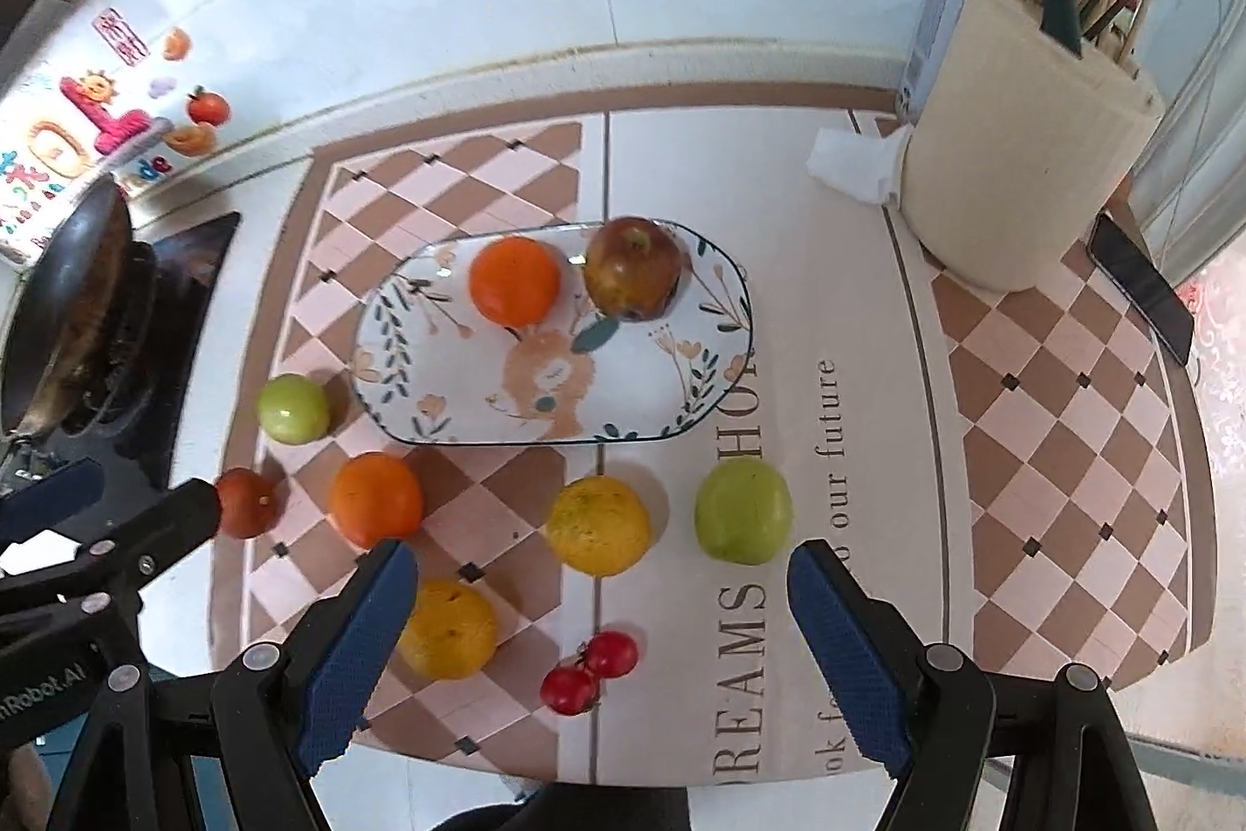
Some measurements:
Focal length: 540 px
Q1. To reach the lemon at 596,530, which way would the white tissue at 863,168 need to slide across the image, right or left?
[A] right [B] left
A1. [B]

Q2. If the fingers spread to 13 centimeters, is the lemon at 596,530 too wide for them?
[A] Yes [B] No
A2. [B]

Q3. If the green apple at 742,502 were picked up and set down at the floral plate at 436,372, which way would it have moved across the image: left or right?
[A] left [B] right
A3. [A]

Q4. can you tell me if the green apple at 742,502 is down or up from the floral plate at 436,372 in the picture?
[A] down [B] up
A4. [A]

